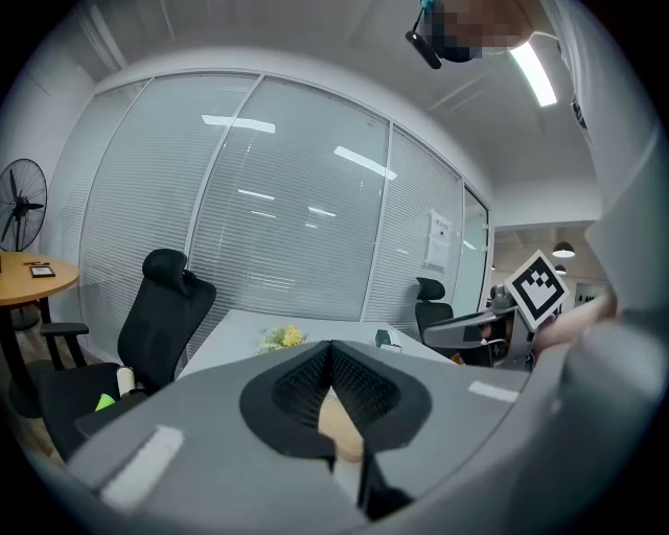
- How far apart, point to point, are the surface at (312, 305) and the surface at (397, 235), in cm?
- 78.6 cm
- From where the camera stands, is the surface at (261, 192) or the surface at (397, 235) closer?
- The surface at (261, 192)
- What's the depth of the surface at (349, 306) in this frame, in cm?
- 100.3 cm
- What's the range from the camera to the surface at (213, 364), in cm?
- 33.7 cm
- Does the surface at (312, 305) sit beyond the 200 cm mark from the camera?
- No
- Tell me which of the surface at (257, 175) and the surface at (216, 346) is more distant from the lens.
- The surface at (257, 175)
